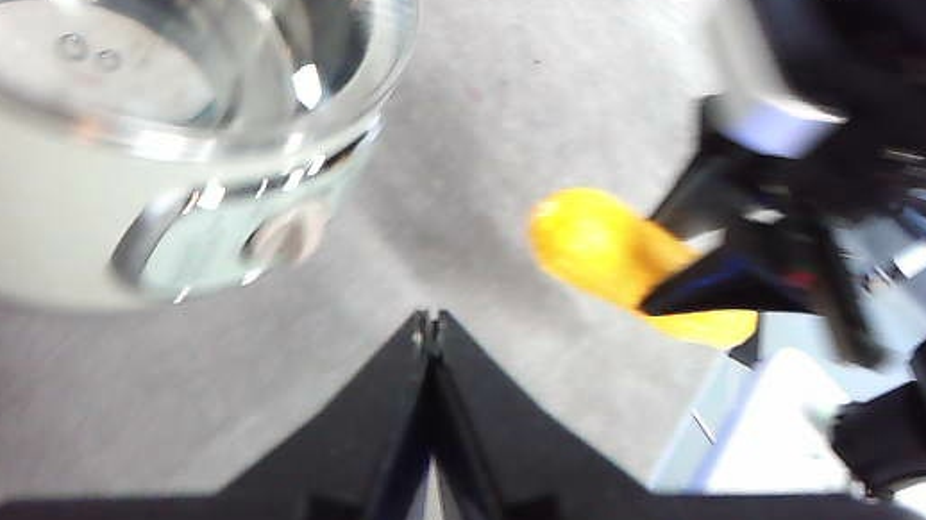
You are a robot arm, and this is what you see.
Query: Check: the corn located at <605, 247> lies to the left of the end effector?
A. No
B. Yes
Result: A
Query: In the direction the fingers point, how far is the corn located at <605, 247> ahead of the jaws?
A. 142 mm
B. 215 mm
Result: B
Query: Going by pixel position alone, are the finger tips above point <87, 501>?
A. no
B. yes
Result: B
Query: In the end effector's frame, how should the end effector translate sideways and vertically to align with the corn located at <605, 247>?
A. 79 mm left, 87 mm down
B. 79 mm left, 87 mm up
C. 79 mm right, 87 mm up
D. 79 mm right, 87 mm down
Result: D
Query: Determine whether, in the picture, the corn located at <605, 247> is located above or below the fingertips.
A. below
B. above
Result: B
